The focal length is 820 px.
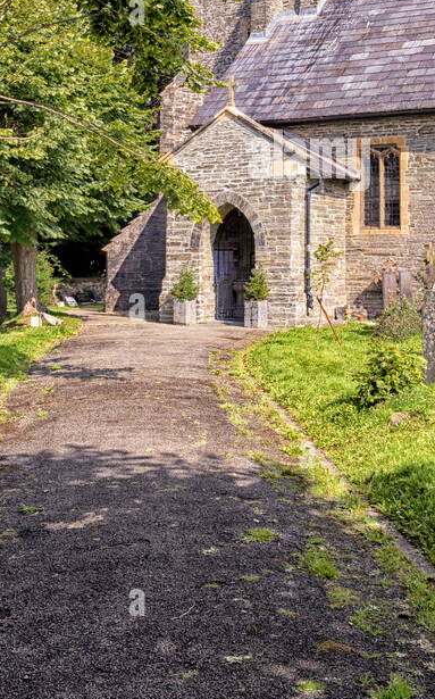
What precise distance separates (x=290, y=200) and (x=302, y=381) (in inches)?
318

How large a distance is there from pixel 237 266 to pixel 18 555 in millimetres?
17347

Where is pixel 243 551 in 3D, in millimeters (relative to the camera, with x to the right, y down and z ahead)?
(215, 1462, 6419)

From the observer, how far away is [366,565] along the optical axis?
6237 millimetres

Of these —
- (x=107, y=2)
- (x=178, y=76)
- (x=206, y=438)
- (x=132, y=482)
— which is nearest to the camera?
(x=132, y=482)

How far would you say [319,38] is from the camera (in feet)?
77.8

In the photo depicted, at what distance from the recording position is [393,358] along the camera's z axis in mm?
10438

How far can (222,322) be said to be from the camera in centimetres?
2217

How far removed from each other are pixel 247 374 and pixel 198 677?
981cm

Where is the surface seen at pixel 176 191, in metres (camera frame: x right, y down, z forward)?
(-0.61, -2.37, 12.08)

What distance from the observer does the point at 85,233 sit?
1227 inches

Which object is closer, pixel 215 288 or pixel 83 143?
pixel 83 143

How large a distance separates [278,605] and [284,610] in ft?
0.30

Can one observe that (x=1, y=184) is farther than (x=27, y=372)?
Yes

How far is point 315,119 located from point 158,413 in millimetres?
13046

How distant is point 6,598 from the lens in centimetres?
584

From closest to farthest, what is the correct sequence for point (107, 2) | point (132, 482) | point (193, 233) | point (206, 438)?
point (132, 482)
point (206, 438)
point (107, 2)
point (193, 233)

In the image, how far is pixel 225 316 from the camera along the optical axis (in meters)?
23.0

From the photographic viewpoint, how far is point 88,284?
3313 cm

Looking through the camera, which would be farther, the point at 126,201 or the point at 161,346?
the point at 126,201

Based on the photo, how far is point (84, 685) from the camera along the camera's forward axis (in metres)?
4.65

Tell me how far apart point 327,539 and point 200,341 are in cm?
1158

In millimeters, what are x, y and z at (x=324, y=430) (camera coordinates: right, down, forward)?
(1312, 944, 10146)
